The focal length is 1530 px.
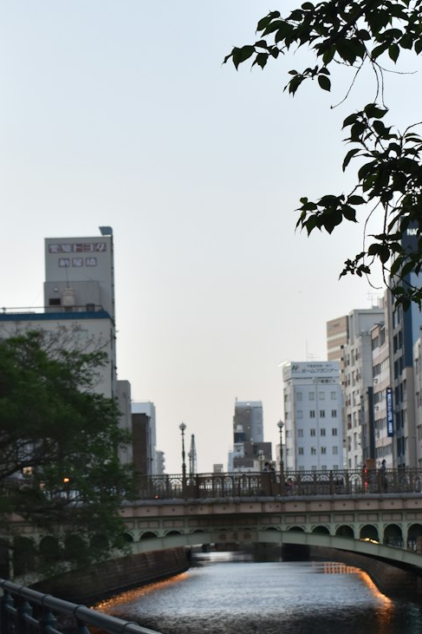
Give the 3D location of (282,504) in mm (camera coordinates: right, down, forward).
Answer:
(2832, 7470, 60681)

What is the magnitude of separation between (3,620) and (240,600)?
58705mm

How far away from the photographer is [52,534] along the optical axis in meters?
53.2

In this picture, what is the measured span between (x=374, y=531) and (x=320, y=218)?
5346 centimetres

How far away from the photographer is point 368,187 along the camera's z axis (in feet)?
29.7

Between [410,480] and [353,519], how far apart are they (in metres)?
4.27

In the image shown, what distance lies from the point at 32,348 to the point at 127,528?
884cm

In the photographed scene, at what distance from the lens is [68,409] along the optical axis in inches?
2004

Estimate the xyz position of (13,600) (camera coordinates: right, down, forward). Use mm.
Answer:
(-1641, 2351, 12637)

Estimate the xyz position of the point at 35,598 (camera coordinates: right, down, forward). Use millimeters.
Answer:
(-1175, 1882, 10205)

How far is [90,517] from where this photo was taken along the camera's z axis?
52.7 meters

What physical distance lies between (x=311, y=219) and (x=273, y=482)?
53367mm

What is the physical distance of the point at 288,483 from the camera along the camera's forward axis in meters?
62.0

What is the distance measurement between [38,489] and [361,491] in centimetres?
1539

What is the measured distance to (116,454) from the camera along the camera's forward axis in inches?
2127

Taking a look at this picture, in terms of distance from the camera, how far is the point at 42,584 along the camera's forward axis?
64.8 metres

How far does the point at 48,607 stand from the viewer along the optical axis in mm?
9622

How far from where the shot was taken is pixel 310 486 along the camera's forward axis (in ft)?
204
